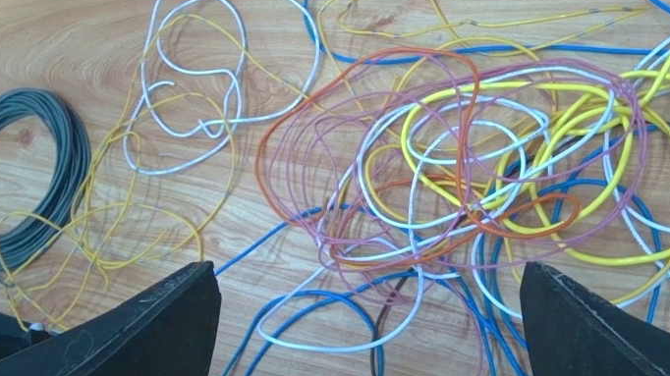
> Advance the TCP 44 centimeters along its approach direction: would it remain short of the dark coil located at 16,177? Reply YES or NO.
NO.
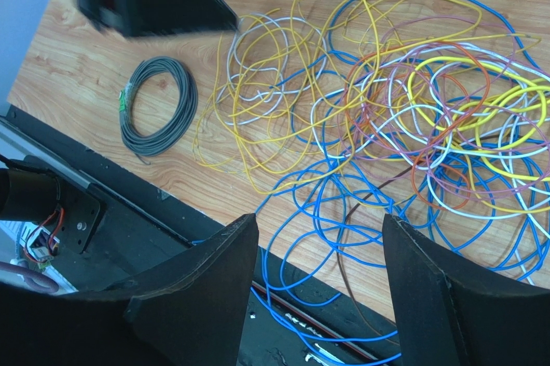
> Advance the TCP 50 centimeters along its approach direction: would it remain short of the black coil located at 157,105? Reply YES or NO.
NO.
